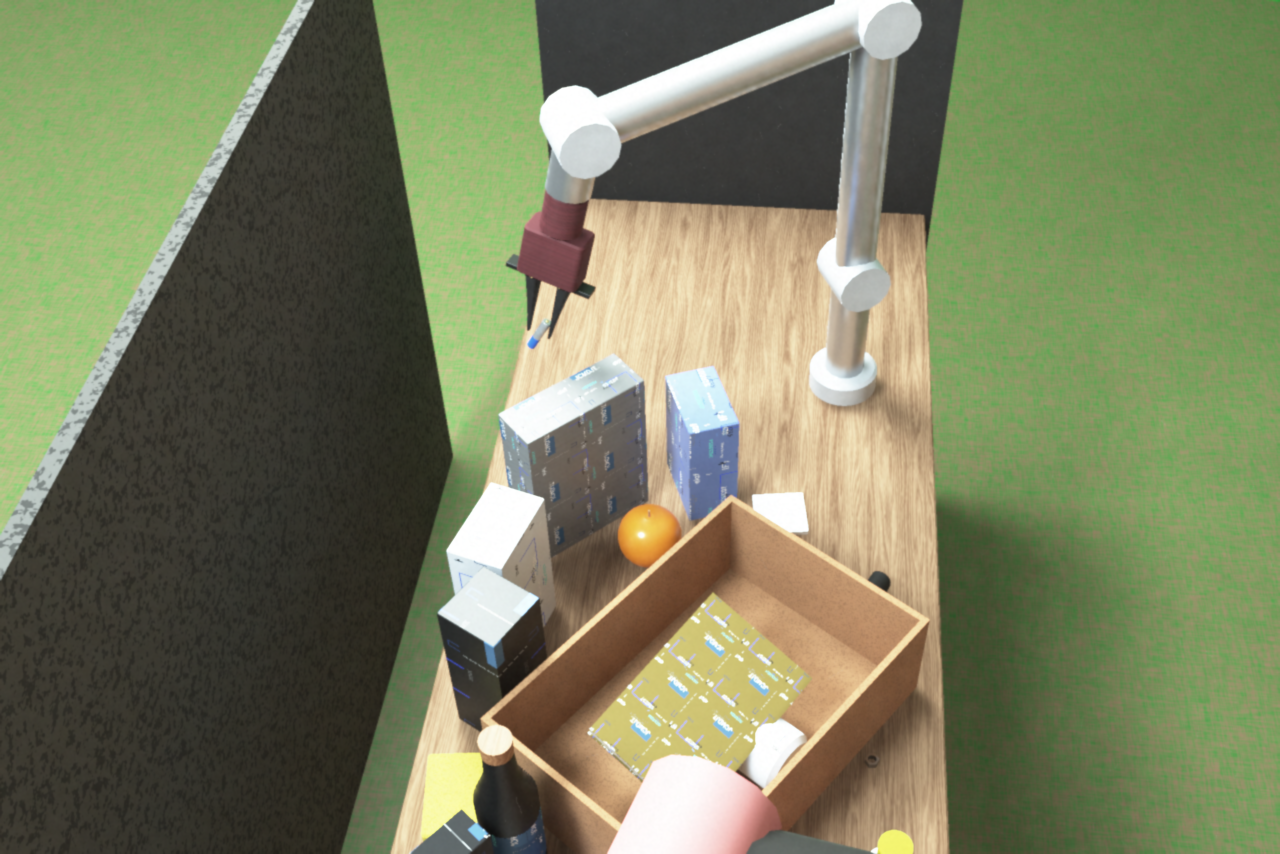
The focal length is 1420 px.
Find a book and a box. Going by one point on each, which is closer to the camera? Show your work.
Book: at (701, 695), depth: about 142.2 cm
Box: at (701, 440), depth: about 160.5 cm
Comparison: 142.2 < 160.5
Answer: book
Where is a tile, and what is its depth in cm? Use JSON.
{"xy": [783, 510], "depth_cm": 169.9}
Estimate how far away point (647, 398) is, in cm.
184.7
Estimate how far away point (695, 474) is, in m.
1.643
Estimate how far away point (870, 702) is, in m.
1.420
